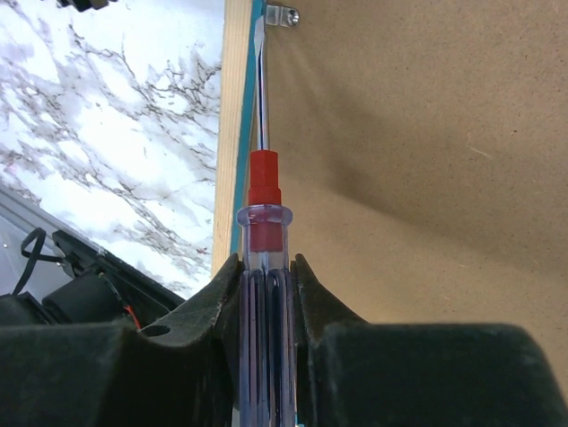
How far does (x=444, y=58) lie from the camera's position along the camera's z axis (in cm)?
13.1

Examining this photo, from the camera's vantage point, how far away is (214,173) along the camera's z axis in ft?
0.781

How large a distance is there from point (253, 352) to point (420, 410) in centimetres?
7.8

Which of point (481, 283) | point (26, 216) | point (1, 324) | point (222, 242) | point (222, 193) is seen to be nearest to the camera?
point (481, 283)

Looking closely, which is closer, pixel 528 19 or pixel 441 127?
pixel 528 19

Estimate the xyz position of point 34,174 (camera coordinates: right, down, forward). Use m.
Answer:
(-0.279, -0.043, 0.392)

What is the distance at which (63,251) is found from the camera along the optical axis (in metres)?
0.424

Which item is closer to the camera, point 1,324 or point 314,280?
point 314,280

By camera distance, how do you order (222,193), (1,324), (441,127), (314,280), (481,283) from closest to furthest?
(314,280) → (441,127) → (481,283) → (222,193) → (1,324)

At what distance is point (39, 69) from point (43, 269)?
317mm

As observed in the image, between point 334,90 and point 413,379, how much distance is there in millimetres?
148

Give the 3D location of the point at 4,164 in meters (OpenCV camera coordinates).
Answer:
(-0.336, -0.059, 0.422)

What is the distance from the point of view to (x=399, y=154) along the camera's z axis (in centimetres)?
15.7

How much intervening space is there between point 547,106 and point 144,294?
0.357m

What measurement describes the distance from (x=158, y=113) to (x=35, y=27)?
0.132m

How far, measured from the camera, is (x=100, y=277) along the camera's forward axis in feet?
1.242

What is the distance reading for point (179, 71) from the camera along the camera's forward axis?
0.703 ft

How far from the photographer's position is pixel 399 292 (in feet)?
0.628

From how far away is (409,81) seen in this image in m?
0.141

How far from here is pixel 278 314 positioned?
0.363 ft

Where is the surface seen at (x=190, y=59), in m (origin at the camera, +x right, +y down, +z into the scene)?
(-0.055, -0.090, 0.206)

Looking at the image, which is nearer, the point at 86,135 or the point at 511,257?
the point at 511,257

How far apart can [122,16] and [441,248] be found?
0.756ft
